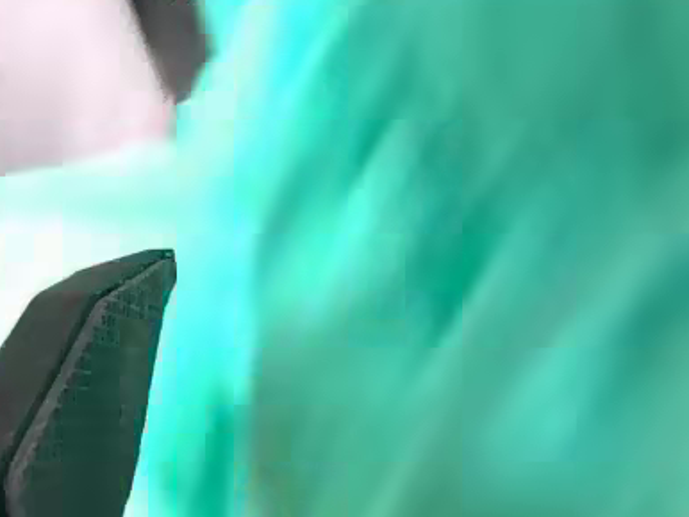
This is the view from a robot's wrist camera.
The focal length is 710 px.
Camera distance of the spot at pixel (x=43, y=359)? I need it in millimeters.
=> Maybe 72 millimeters.
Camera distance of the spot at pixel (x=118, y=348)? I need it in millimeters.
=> Maybe 82 millimeters.
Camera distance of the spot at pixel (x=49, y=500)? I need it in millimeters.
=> Maybe 66 millimeters.
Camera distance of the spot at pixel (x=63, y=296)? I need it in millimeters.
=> Maybe 83 millimeters.
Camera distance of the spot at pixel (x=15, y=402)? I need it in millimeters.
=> Maybe 68 millimeters.
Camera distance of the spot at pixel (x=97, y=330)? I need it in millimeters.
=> Maybe 78 millimeters.
